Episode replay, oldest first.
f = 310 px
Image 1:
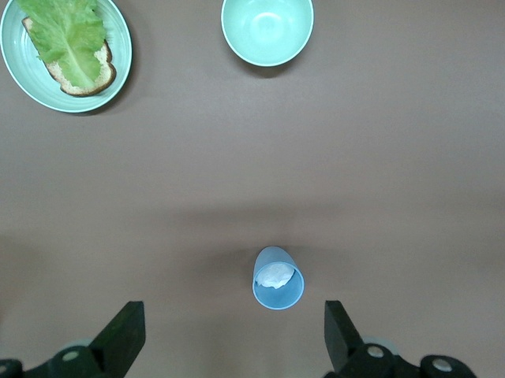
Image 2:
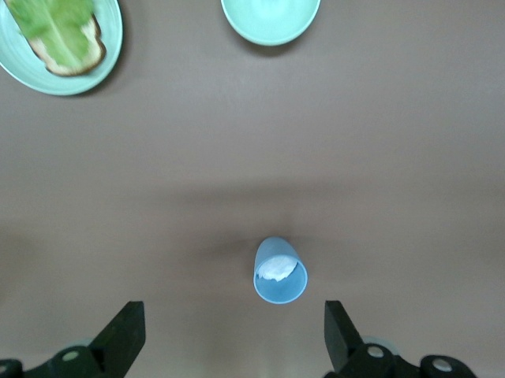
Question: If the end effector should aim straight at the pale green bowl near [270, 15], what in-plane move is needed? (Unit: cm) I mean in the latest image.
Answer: 3.3 cm to the right and 30.1 cm up

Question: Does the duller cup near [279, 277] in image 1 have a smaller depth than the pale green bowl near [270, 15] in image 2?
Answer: No

